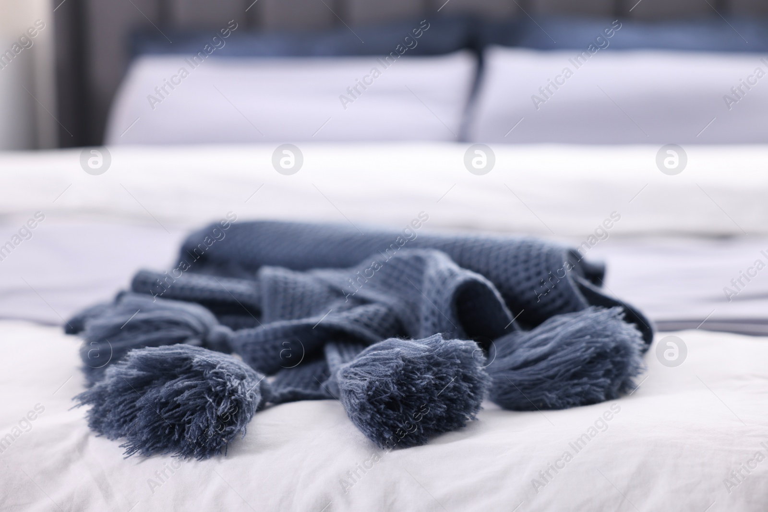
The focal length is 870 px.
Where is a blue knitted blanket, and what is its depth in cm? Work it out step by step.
Position in the image: (353, 333)
Endpoints: (80, 351), (643, 319)
Apparent size = sqrt((643 - 80)^2 + (351 - 319)^2) = 564 px
True size: about 53.6 cm
Distance = focal length * true size / apparent size = 870 * 53.6 / 564 = 82.7 cm
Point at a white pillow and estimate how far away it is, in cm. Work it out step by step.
Position in the image: (293, 101)
Endpoints: (111, 110), (468, 94)
Apparent size = sqrt((468 - 111)^2 + (110 - 94)^2) = 357 px
True size: about 69.7 cm
Distance = focal length * true size / apparent size = 870 * 69.7 / 357 = 169.9 cm
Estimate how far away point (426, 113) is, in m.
1.70
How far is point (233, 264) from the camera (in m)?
1.01
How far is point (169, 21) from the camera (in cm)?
208.7
